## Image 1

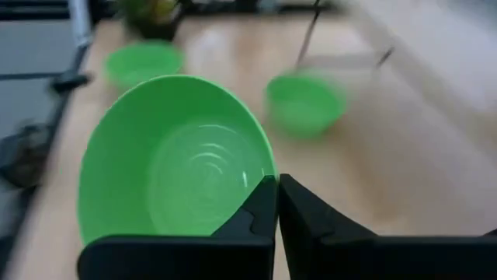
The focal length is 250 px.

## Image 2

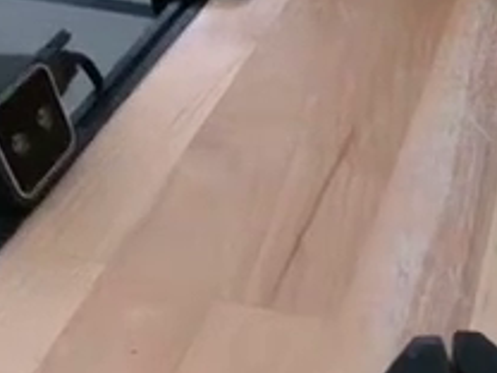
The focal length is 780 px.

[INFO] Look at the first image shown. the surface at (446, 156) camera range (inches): 14.2
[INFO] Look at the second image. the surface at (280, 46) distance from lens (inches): 16.0
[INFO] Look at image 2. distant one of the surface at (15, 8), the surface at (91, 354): surface at (15, 8)
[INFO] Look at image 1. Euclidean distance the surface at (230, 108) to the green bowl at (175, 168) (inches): 2.2
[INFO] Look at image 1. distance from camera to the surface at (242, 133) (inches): 5.5
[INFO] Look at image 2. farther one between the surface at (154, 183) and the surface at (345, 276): surface at (154, 183)
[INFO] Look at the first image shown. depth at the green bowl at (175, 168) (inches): 6.1
